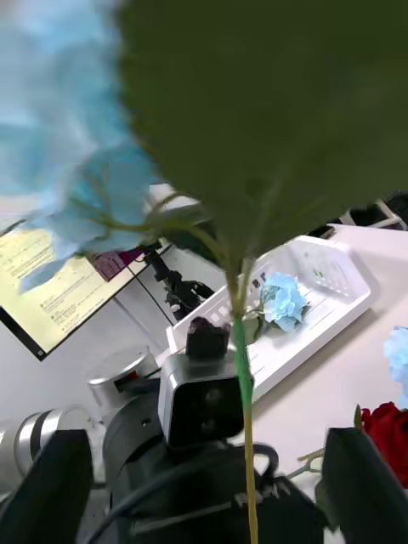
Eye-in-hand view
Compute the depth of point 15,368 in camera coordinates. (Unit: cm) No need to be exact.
~224 centimeters
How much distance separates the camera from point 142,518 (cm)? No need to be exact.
~15 centimeters
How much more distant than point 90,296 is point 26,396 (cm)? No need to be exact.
~40 centimeters
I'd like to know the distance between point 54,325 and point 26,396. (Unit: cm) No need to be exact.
~90 centimeters
